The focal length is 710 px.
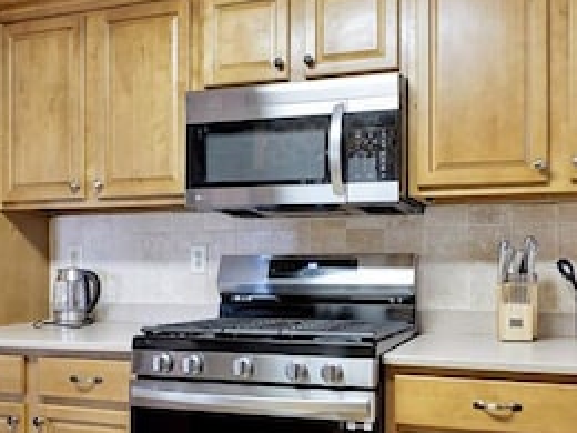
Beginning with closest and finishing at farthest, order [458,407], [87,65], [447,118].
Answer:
1. [458,407]
2. [447,118]
3. [87,65]

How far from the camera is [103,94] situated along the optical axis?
2.77m

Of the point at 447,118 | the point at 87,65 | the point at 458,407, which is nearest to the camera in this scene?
the point at 458,407

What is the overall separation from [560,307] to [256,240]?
117 cm

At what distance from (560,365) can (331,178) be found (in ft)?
2.97

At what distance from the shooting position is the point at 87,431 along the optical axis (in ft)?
7.86

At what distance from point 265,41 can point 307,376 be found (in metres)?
1.18

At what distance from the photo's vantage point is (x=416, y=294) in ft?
8.46

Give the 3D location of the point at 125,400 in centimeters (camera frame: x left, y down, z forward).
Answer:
(53, 61, 235)

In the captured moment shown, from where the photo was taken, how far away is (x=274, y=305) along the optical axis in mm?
2738

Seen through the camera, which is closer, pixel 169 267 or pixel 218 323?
pixel 218 323

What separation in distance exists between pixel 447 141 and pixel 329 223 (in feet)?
2.09

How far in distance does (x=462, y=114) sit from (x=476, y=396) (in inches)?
34.9

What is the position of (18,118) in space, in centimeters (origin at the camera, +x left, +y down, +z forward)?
(106, -38, 293)

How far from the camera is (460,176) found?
2250mm

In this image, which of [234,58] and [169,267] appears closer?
[234,58]

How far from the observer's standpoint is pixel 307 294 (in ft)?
8.81

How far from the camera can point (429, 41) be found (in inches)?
90.5

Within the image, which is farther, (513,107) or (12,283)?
(12,283)

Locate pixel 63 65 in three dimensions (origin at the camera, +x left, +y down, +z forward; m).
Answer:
(0.86, -0.58, 2.85)

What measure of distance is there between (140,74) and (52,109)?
0.42m

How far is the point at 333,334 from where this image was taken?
2.13 m

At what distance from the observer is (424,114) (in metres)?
2.30
